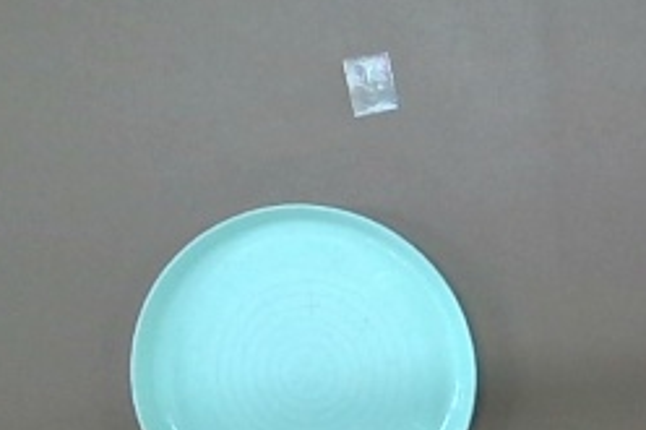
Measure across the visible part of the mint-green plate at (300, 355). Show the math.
Actual size ≈ 18.4 cm
Edges: (131, 375), (475, 375)
Size in pixels = 475 - 131 = 344 px
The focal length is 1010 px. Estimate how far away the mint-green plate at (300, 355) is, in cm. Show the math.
Depth = focal length × actual size / size in pixels = 1010 × 18.4 / 344 = 54.0 cm
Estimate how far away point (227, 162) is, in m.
0.533
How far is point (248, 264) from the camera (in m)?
0.540
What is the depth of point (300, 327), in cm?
54.7
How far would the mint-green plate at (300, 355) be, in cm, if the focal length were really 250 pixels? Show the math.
Depth = focal length × actual size / size in pixels = 250 × 18.4 / 344 = 13.4 cm
